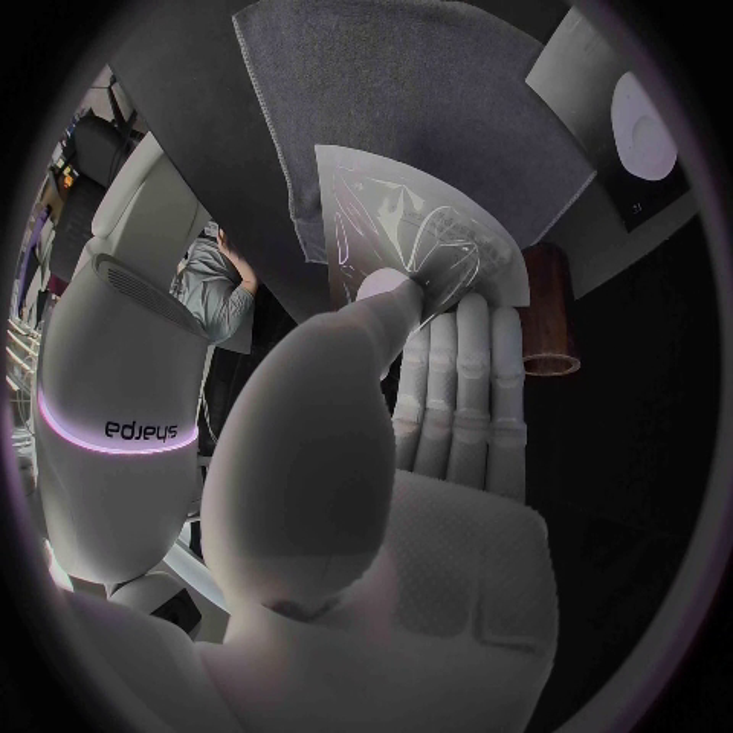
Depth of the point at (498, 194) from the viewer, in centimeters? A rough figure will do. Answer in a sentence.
The distance from the camera to the point at (498, 194) is 15 centimeters.
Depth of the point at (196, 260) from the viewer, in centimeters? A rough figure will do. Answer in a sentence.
The distance from the camera to the point at (196, 260) is 84 centimeters.
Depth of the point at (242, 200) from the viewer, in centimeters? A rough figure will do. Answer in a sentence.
The distance from the camera to the point at (242, 200) is 23 centimeters.
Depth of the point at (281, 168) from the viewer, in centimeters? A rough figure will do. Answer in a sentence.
The distance from the camera to the point at (281, 168) is 18 centimeters.
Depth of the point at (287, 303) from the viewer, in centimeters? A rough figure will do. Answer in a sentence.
The distance from the camera to the point at (287, 303) is 57 centimeters.
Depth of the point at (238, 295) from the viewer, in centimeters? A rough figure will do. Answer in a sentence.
The distance from the camera to the point at (238, 295) is 97 centimeters.
